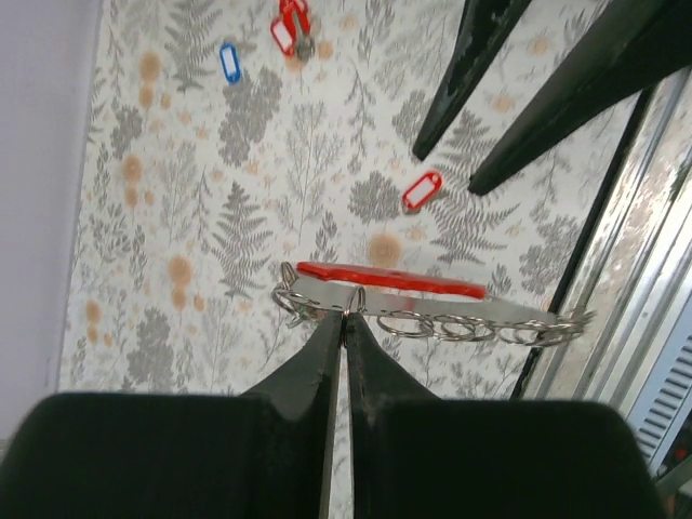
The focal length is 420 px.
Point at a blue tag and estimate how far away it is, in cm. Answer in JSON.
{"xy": [229, 56], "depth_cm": 52.4}
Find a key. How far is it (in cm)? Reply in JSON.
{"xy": [304, 40], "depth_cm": 47.8}
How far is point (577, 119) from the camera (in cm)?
9.1
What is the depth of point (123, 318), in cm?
67.2
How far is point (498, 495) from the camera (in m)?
0.030
